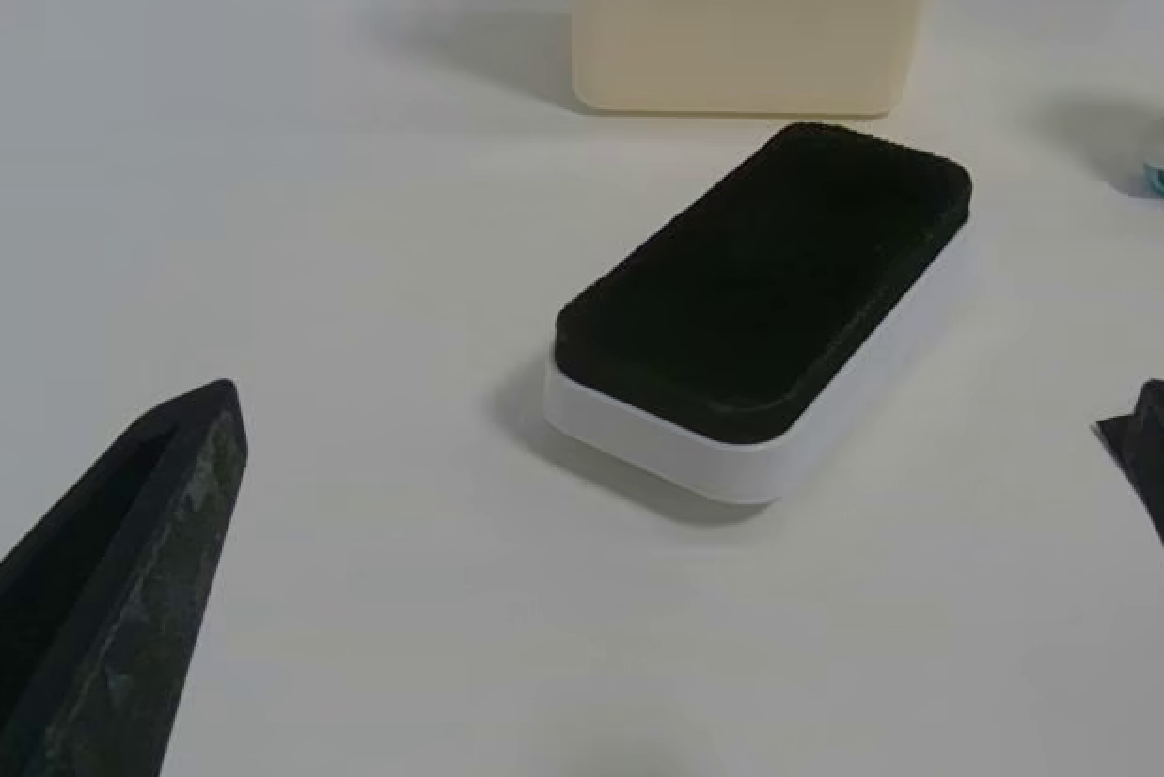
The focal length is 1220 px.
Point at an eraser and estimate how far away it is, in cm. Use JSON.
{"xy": [741, 339], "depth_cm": 25.4}
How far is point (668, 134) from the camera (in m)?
0.392
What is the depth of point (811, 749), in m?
0.214
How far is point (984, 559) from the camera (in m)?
0.249
